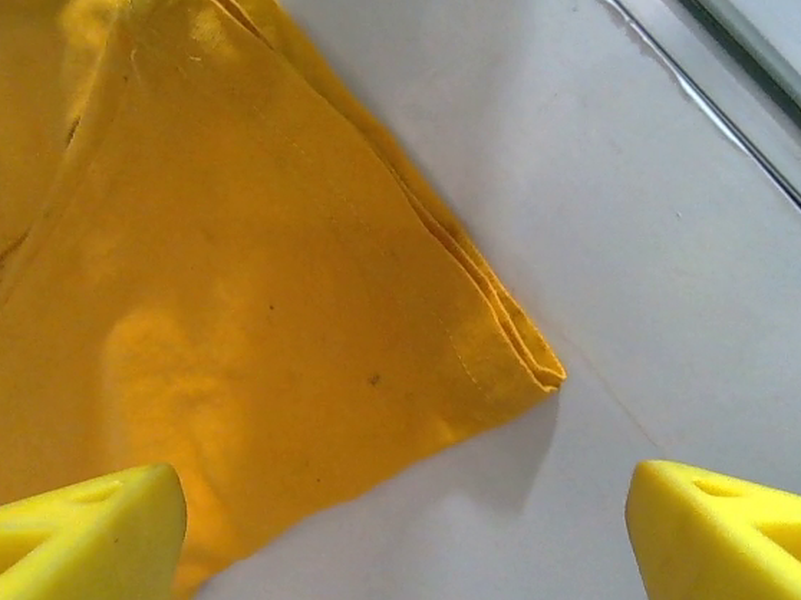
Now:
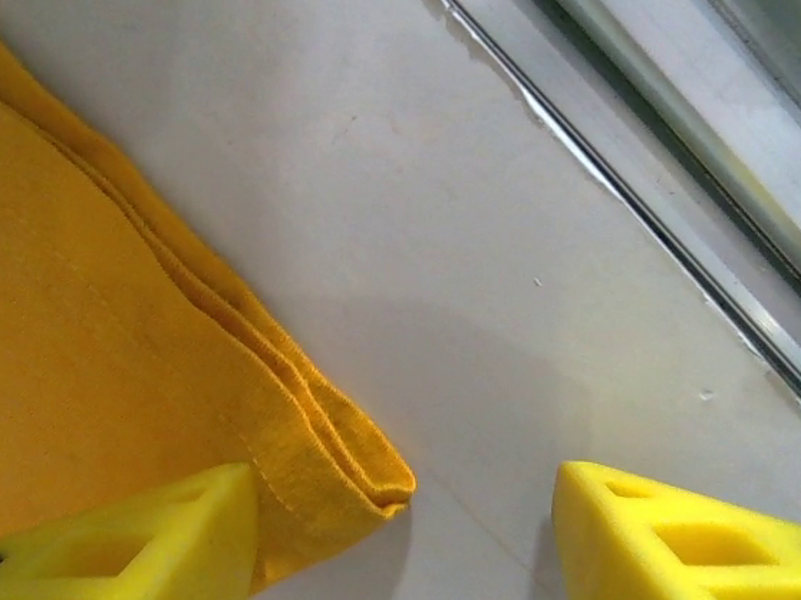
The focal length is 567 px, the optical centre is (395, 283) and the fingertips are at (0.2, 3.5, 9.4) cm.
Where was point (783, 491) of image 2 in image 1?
out of view
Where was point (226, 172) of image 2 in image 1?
[457, 136]
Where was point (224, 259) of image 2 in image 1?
[447, 200]
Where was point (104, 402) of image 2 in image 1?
[353, 300]
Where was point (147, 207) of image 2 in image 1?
[402, 167]
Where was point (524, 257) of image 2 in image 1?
[670, 197]
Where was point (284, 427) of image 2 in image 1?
[479, 320]
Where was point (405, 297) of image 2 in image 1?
[574, 228]
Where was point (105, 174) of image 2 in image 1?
[378, 145]
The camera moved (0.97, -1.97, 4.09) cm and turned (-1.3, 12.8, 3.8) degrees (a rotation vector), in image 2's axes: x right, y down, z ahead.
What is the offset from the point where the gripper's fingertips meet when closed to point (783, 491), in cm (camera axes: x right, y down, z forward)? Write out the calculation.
Match in image 1: out of view, so can't triangulate
Depth ~ 9.3 cm
Right of the camera = (x - centre x) * depth / focal length = (783 - 395) * 9.3 / 567 = 6.4 cm
Down from the camera = (y - centre y) * depth / focal length = (491 - 283) * 9.3 / 567 = 3.4 cm
Offset = (right, down, depth) - fingertips = (6.4, 3.4, 9.3) - (0.2, 3.5, 9.4) = (6.2, -0.1, -0.1) cm
If I closed now, would that point be between the fingertips? no
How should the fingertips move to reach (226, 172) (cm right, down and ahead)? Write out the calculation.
Match in image 1: (457, 136)
Lens distortion: small
Without the rotation = (457, 136) rotated by (1.3, -12.8, -3.8) degrees = (319, 122)
Parallax in x = 319 - 226 = 93 px
Pixels from centre = 319 - 395 = -76 px
Depth = (focal length * move right - pixels from centre * move ahead) / parallax = (567 * 0.97 - (-76) * 4.09) / 93 = (549.99 - (-310.84)) / 93 = 860.83 / 93 = 9.3 cm
Right of the camera = (x - centre x) * depth / focal length = (226 - 395) * 9.3 / 567 = -2.8 cm
Down from the camera = (y - centre y) * depth / focal length = (172 - 283) * 9.3 / 567 = -1.8 cm
Offset = (right, down, depth) - fingertips = (-2.8, -1.8, 9.3) - (0.2, 3.5, 9.4) = (-3.0, -5.3, -0.1) cm
If I closed now, would that point be between the fingertips? no
